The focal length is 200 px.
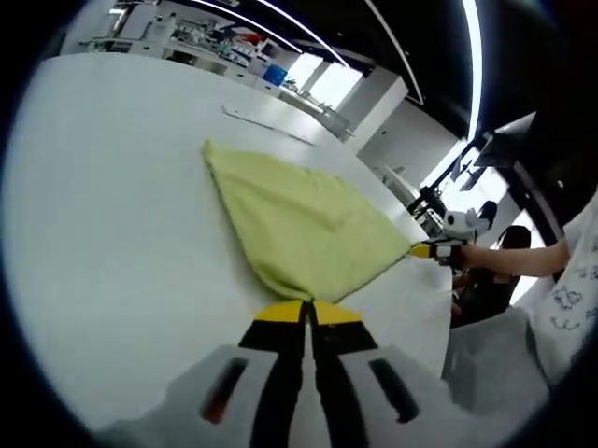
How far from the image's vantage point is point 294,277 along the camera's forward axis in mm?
153

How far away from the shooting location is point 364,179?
0.621 m

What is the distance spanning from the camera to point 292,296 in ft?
0.468

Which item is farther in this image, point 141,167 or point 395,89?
point 395,89

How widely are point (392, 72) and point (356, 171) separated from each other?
4.409 m

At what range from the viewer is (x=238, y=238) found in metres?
0.157

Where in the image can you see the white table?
(103, 205)

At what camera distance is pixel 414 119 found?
404.1 centimetres

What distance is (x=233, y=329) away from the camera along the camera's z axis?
0.102m

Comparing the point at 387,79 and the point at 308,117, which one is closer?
the point at 308,117

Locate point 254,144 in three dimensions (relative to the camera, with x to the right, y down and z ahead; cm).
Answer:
(-8.9, -12.9, 31.5)

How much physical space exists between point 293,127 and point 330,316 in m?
0.593

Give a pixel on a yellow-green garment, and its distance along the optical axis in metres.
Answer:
[300,224], 0.212 metres

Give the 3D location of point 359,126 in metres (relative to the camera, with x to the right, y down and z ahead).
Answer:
(1.159, -2.025, 3.872)

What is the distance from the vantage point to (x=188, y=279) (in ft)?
0.353

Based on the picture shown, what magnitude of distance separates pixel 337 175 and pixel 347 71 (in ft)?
20.090

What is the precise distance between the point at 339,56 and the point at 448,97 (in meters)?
3.381

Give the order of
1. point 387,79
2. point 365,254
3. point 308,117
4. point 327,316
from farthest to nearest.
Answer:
point 387,79 → point 308,117 → point 365,254 → point 327,316

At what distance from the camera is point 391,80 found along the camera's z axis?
3241 millimetres
